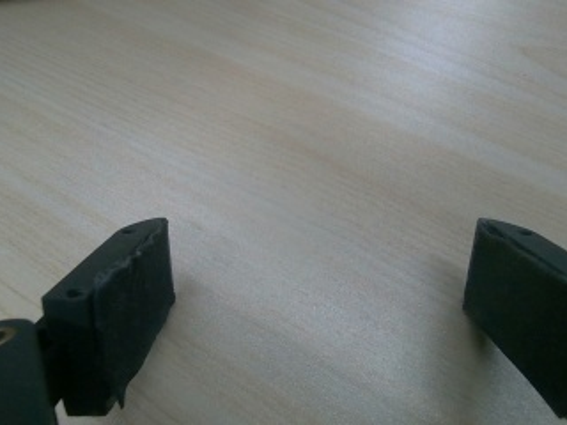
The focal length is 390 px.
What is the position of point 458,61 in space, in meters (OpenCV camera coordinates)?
(0.068, -0.059, 0.150)

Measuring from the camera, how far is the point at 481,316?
0.093 meters

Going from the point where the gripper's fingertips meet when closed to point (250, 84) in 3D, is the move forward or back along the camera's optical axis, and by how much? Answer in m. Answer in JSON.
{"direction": "forward", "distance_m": 0.031}

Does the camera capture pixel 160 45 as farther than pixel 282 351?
Yes

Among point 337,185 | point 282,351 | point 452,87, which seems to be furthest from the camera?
point 452,87

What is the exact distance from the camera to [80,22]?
0.529ft

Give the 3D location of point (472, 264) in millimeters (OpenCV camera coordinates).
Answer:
(42, 12, 85)

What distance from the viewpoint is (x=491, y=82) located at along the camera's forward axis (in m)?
0.144

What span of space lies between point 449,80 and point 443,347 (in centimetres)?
9.9

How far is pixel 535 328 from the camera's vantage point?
0.069 meters

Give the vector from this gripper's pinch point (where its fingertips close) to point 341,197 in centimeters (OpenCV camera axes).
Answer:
(0.9, -1.1, 0.7)

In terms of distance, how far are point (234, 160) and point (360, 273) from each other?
5.4 cm

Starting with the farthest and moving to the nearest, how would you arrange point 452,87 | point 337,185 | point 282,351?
1. point 452,87
2. point 337,185
3. point 282,351

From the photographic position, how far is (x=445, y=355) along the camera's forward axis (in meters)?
0.097

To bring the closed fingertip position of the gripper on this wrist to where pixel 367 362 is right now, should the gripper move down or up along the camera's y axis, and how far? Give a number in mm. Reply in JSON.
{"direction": "down", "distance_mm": 31}

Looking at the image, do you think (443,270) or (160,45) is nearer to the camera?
(443,270)

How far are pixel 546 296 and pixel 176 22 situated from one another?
16.1cm

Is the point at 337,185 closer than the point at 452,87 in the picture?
Yes

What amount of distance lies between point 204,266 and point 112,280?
0.044 metres

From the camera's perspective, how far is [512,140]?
131mm

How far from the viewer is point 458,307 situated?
0.103m

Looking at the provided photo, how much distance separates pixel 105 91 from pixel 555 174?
0.519 feet

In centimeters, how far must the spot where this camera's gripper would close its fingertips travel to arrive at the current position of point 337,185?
2.0

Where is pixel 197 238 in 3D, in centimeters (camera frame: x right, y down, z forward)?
(-2.5, 0.8, 11.3)

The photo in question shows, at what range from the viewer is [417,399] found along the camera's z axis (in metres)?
0.092

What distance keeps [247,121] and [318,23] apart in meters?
0.060

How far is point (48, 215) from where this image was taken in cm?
11.6
